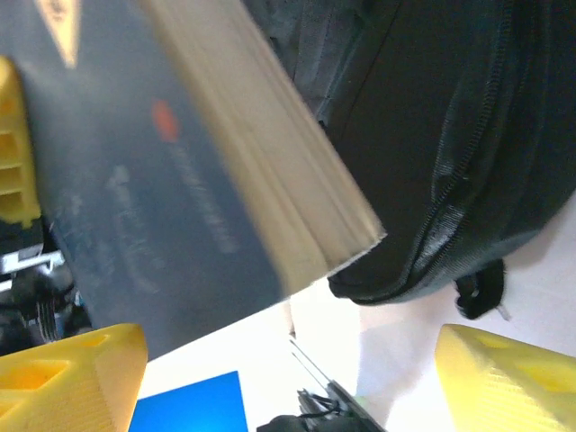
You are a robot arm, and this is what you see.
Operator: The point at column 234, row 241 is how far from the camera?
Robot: 3.1 in
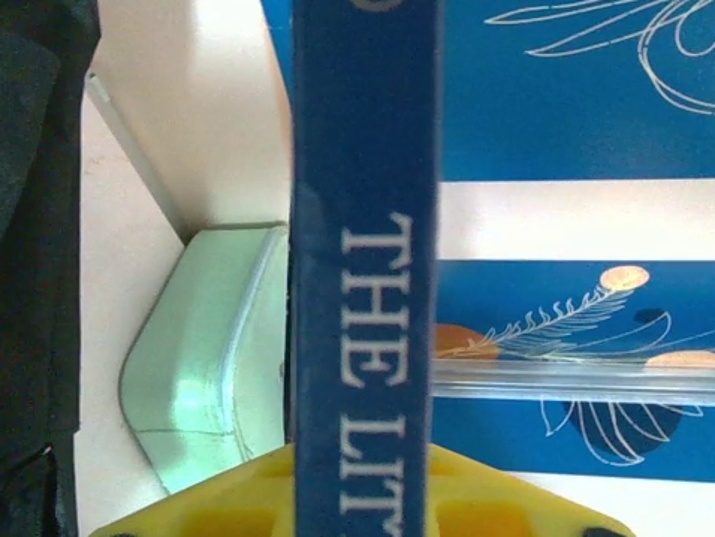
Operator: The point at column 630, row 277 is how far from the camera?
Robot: 24.4 in
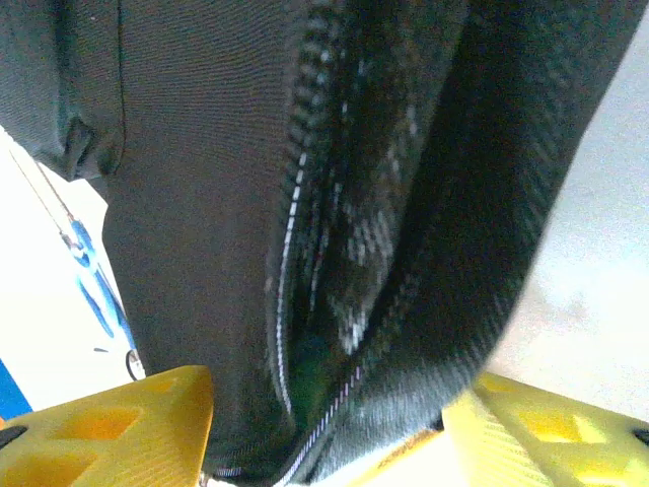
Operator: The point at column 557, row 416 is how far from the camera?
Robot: 2.8 in
